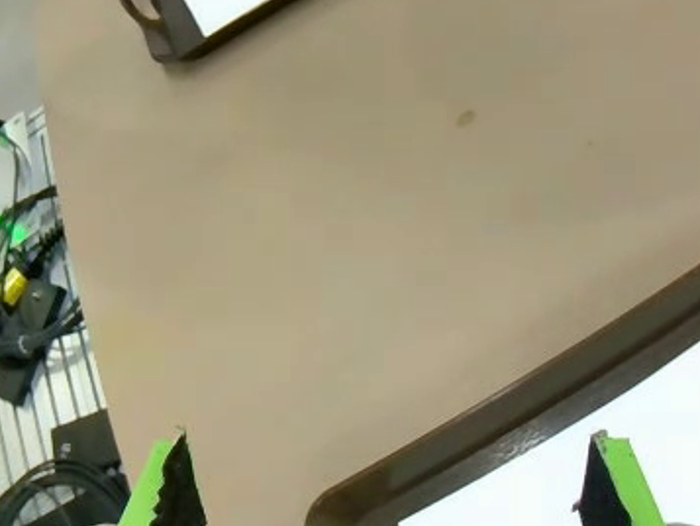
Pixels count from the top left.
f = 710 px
Input: What distance separates point (116, 464) from point (332, 289)?
(A) 0.333 m
(B) 0.598 m
Output: A
Input: Going by depth from the camera, is point (332, 289) the nearer one relative to point (116, 464)?
(A) Yes
(B) No
Output: A
Input: How far away does point (118, 224) sit from the point where this was shot?
(A) 0.322 m
(B) 0.608 m
Output: B
Input: does point (393, 279) sit further than 0.4 m away from the lens
(A) No
(B) Yes
Output: B
Input: Do you think point (465, 44) or point (169, 79) is closer to the camera?
(A) point (465, 44)
(B) point (169, 79)
Output: A
Input: What's the distance from my viewpoint to point (244, 226)?
(A) 0.173 m
(B) 0.096 m
(C) 0.310 m
(D) 0.557 m
Output: D
